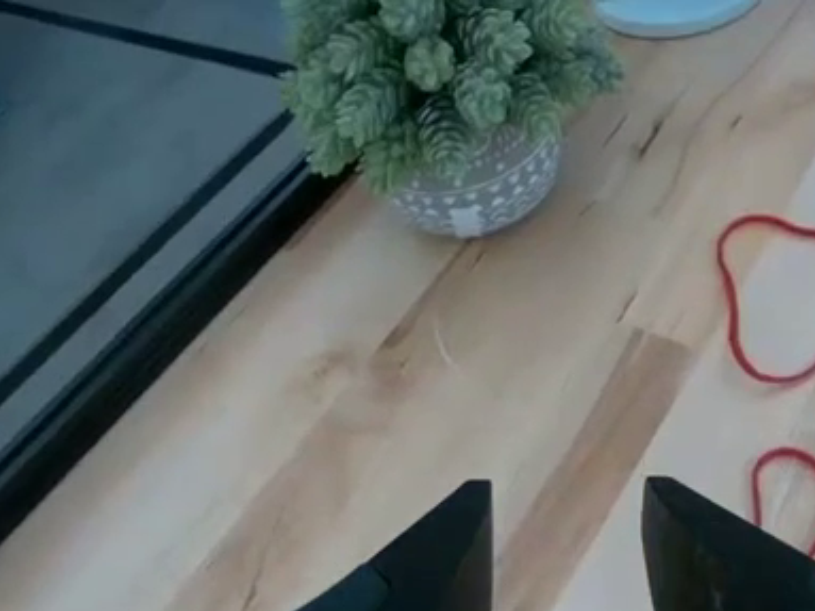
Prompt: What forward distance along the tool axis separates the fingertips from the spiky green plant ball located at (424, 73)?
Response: 17.3 cm

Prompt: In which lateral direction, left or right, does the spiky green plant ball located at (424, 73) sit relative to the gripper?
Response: left

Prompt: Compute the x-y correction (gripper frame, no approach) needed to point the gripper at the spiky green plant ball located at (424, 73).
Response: 4.2 cm to the left; 7.8 cm up

